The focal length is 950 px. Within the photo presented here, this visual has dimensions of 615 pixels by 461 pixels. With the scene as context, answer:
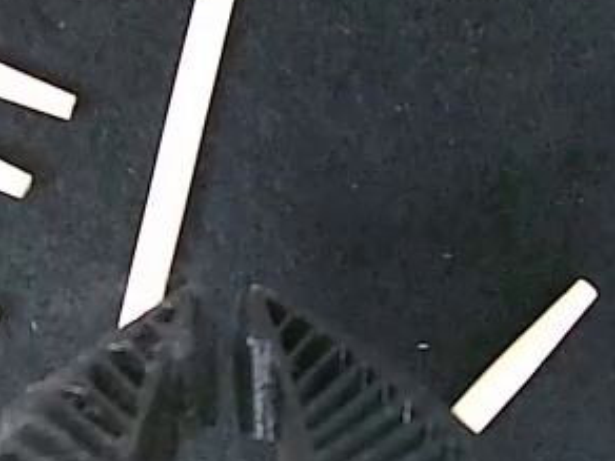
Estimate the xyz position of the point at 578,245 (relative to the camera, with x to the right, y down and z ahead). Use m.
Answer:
(0.047, 0.002, 0.166)

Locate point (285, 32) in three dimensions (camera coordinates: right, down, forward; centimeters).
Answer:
(-0.4, -3.3, 15.9)

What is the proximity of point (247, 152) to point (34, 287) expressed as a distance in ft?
0.138

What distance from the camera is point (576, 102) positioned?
0.164 meters

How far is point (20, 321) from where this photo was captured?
16.0 centimetres

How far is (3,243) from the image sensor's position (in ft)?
0.519

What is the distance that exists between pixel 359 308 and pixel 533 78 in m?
0.049

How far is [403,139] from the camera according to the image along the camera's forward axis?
0.162 m

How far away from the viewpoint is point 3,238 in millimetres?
158

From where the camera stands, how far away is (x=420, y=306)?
16.5 cm

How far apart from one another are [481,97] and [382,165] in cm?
2.0

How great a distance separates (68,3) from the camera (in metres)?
0.156

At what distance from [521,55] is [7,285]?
3.74 inches

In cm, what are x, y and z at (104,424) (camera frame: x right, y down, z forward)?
(-2.2, 2.1, 10.5)

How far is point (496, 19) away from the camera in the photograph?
0.532 ft

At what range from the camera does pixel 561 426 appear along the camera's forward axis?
169 mm

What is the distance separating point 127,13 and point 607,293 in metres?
0.095

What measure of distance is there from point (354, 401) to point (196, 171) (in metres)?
0.064
